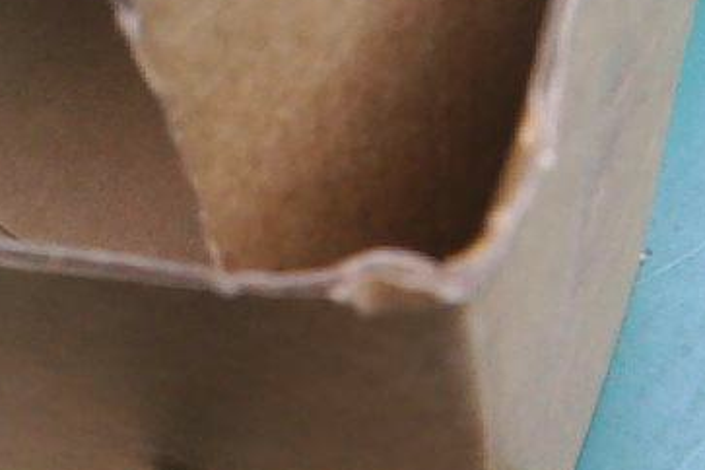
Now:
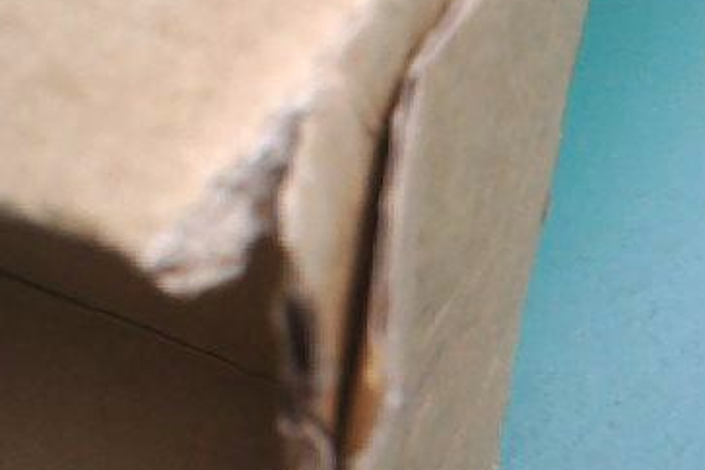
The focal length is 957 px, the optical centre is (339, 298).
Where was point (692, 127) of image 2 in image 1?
out of view
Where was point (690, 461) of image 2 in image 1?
out of view
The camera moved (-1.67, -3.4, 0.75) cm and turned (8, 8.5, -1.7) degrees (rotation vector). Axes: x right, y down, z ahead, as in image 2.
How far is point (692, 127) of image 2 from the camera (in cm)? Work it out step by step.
Match in image 1: out of view, so can't triangulate
Estimated depth ≈ 31.5 cm
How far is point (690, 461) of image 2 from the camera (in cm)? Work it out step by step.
Match in image 1: out of view, so can't triangulate
Estimated depth ≈ 26.1 cm
